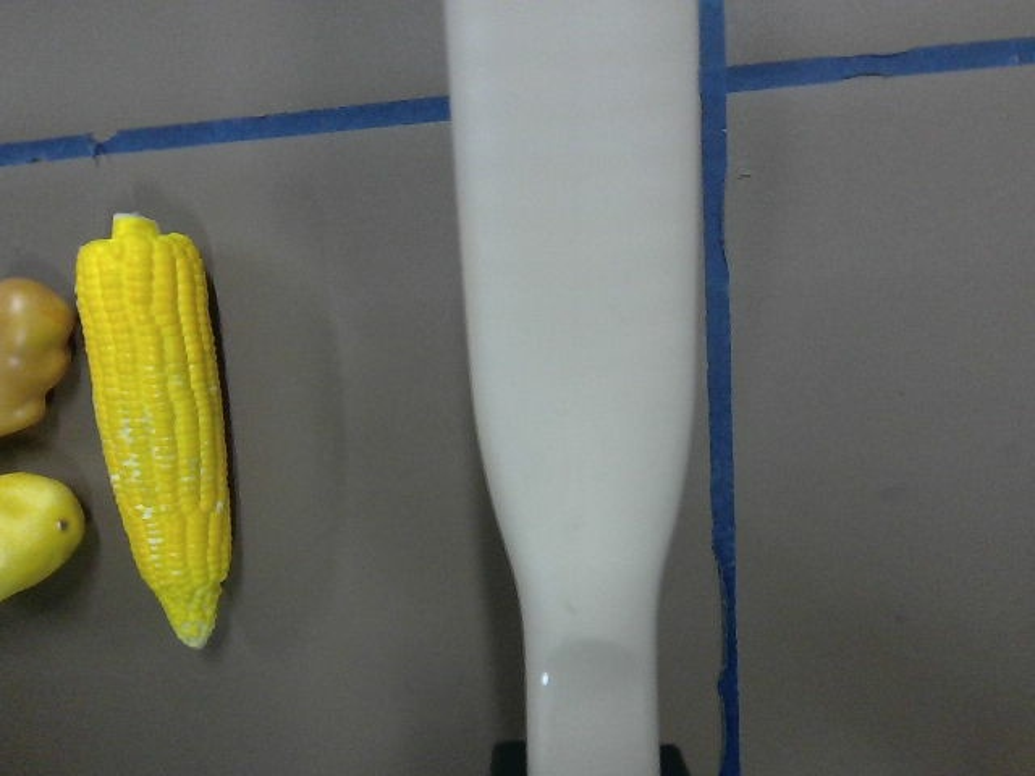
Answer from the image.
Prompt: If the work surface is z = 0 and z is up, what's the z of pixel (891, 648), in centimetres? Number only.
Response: 0.0

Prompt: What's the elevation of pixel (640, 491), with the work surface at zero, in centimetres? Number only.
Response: 20.5

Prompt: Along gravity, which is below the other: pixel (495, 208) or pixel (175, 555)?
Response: pixel (175, 555)

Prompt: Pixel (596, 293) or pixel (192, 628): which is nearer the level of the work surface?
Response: pixel (192, 628)

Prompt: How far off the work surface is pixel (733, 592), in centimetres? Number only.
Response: 0.0

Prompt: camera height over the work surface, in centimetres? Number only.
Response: 32.1

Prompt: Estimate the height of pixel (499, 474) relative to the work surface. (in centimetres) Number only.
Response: 20.3

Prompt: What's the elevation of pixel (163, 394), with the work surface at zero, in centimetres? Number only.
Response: 4.2

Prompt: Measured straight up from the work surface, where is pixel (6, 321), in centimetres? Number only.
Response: 2.9

